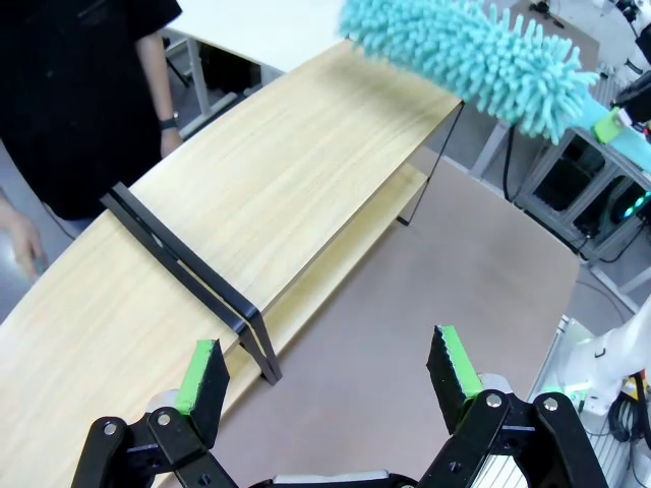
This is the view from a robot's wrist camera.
What's the depth of the surface at (367,181) in this frame? Reply in plain English. Answer: Its depth is about 37.1 centimetres.
Which is the far one, the surface at (305,365) or the surface at (507,130)? Reply in plain English. Answer: The surface at (507,130) lies farther out.
From the camera's viewpoint, is the surface at (558,178) closer in than the surface at (197,324)? (Y/N) Answer: N
How far back from the lens is the surface at (249,263)? Reply in plain English. Answer: Approximately 32.0 centimetres.
need distance the surface at (558,178) to the surface at (367,181)
Reply in plain English. Answer: Somewhere around 192.3 centimetres.
Compute the depth of the surface at (290,54) in camera coordinates. Reply in plain English. Answer: Somewhere near 102.1 centimetres.
